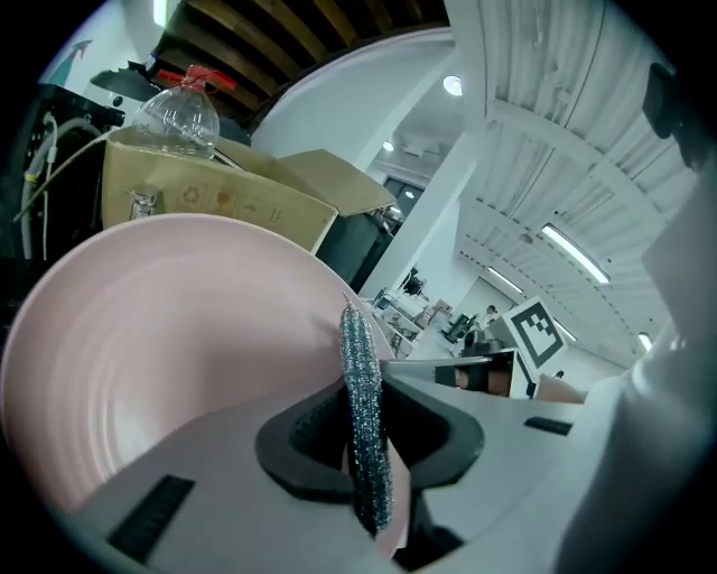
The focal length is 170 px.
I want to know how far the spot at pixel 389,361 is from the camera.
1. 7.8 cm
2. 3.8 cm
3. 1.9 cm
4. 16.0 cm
4
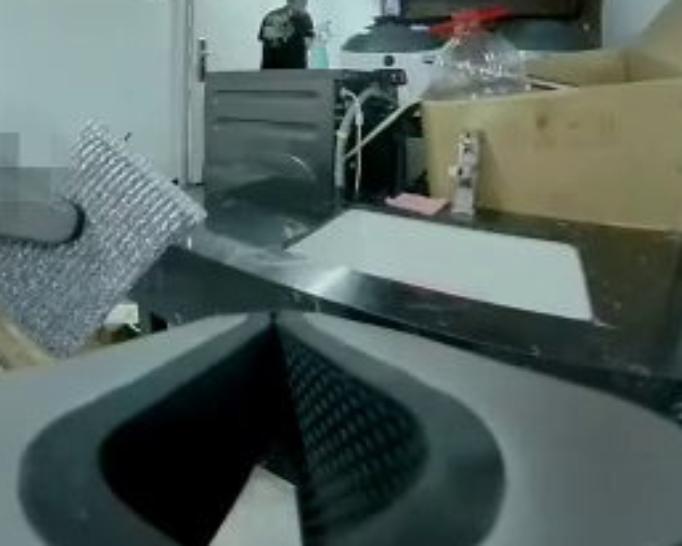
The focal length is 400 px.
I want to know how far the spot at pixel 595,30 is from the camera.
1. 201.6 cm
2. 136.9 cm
1
